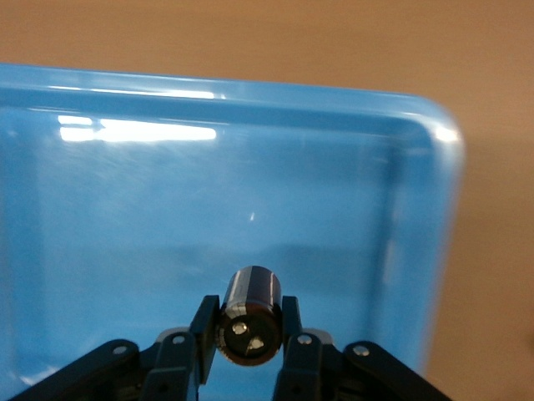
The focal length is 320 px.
The capacitor near x=250, y=311 has a width of 3 cm.
